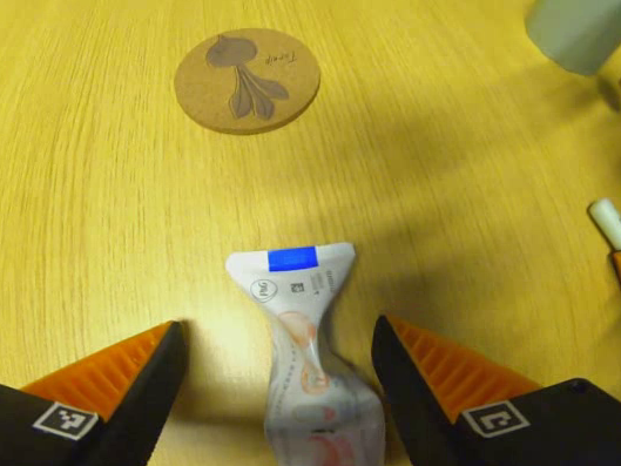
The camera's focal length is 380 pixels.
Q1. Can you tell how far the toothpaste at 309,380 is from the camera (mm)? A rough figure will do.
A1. 127 millimeters

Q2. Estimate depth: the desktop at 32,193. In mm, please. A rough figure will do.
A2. 156 millimeters

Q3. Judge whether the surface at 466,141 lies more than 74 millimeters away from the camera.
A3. yes

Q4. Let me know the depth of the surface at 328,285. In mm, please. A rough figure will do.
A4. 141 millimeters

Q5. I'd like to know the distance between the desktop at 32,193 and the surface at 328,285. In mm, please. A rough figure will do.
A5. 157 millimeters

